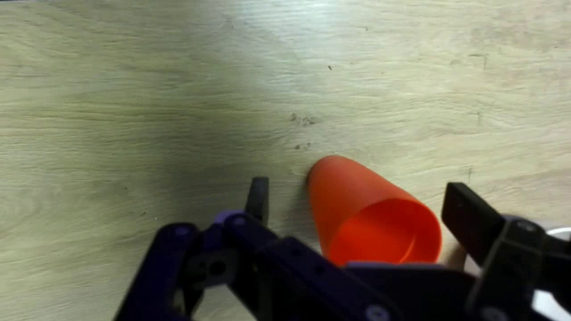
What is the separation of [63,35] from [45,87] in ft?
0.153

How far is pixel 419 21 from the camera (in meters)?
0.312

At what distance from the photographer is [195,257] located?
0.350ft

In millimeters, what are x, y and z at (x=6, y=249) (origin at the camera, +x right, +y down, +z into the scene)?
(-274, 86, 318)

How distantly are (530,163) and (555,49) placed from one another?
0.127 metres

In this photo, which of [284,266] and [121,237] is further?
[121,237]

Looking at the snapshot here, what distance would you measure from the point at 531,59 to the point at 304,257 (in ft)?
1.251

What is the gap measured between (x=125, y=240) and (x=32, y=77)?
17.1 cm

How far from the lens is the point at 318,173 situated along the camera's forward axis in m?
0.319

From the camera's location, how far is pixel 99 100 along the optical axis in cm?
29.0

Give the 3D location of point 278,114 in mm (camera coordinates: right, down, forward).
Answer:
(-10, -45, 320)

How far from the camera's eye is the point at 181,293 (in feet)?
0.287

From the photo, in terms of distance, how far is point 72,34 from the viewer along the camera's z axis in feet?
0.885

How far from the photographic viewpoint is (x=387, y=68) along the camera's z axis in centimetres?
32.2

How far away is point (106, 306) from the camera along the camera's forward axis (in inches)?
14.06

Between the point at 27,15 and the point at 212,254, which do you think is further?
the point at 27,15

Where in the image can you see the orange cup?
[370,214]

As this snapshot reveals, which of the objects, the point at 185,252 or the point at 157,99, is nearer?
the point at 185,252
